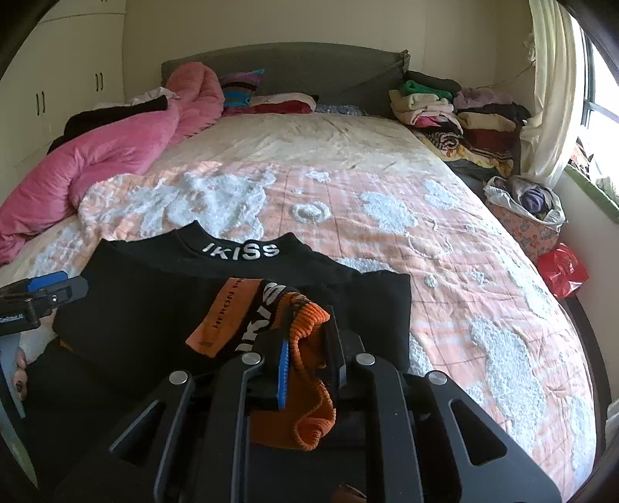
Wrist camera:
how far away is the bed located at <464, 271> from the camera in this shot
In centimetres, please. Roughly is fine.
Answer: Looks like 27 centimetres.
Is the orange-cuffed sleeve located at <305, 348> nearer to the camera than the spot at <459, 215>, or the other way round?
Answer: Looks like the orange-cuffed sleeve located at <305, 348>.
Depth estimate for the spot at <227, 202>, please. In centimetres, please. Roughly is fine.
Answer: It's 38 centimetres away.
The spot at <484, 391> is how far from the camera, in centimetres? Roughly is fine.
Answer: 14 centimetres or so.
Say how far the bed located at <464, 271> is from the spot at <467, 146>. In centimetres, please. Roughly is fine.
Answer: Estimated: 135 centimetres.
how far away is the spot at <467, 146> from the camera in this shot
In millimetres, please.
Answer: About 1124 millimetres.
